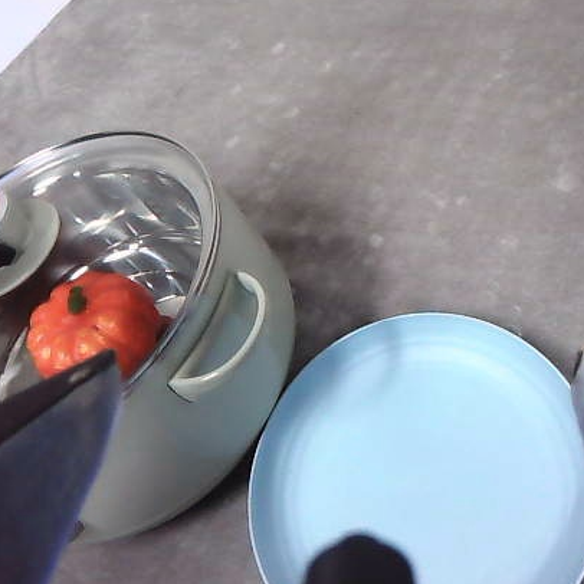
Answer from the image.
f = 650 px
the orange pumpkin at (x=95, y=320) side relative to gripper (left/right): left
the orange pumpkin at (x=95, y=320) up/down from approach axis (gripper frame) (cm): 11.8 down
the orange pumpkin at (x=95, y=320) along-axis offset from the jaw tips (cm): 24.4
